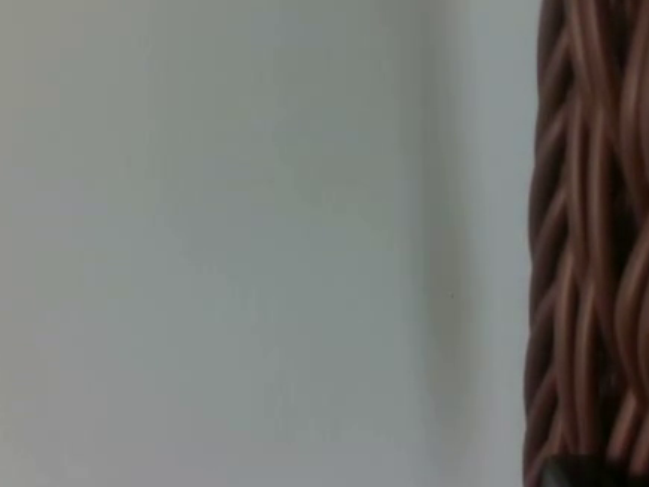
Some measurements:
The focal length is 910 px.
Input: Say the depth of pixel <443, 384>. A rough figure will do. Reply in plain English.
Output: 357 mm from the camera.
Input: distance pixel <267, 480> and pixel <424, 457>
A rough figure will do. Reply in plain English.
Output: roughly 65 mm
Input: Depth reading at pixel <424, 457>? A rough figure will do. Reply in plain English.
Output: 356 mm, roughly.
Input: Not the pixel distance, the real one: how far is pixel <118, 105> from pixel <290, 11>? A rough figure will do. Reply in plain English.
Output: That's roughly 69 mm.
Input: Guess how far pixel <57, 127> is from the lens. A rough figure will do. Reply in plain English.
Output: The depth is 290 mm.
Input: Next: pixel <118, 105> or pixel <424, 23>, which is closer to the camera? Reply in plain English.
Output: Going with pixel <118, 105>.
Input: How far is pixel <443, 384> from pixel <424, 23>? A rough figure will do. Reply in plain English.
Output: Somewhere around 137 mm.
